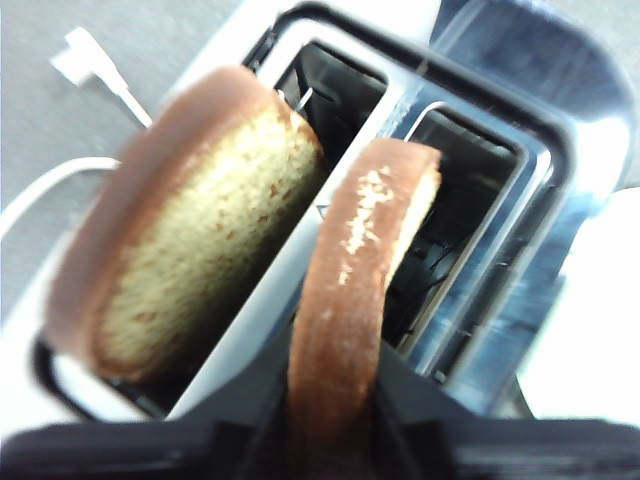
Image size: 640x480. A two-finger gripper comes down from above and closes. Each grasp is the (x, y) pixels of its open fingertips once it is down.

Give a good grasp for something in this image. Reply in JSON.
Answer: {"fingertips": [[101, 161], [246, 296]]}

